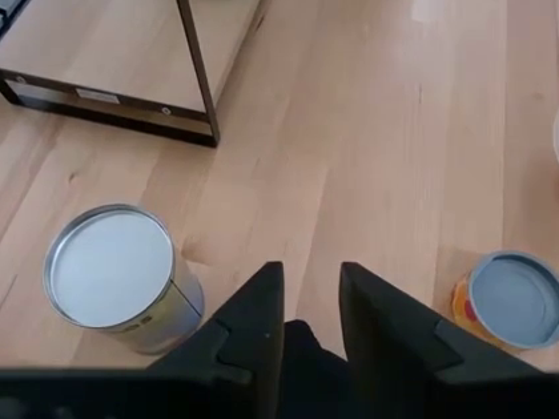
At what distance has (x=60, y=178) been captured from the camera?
35.6 centimetres

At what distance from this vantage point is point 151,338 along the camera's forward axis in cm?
25.0

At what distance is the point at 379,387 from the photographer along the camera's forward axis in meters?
0.080

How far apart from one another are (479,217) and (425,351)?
30.6cm

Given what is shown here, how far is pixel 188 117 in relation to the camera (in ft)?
1.112

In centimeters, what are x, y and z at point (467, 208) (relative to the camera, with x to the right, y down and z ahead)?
(14.8, -0.1, 34.2)

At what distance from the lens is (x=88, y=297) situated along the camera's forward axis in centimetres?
21.7

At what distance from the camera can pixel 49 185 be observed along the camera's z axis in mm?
354

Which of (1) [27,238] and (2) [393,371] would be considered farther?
(1) [27,238]

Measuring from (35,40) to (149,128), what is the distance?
4.78 inches

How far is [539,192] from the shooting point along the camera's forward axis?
1.143ft

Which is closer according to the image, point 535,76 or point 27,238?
point 27,238

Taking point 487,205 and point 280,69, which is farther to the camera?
point 280,69

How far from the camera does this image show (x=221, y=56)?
13.94 inches

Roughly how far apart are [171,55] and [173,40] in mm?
17

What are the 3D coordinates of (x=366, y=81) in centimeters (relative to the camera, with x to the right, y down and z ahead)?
(8.0, -11.7, 40.0)

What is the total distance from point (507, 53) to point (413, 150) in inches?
5.96

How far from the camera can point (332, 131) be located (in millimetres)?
376

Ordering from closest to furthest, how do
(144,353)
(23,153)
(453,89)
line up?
(144,353)
(23,153)
(453,89)

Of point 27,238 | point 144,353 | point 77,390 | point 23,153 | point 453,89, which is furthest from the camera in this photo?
point 453,89

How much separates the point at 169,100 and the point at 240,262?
0.446 ft

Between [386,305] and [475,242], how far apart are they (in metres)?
0.280

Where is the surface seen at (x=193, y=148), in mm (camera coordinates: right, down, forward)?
(-73, -52, 369)
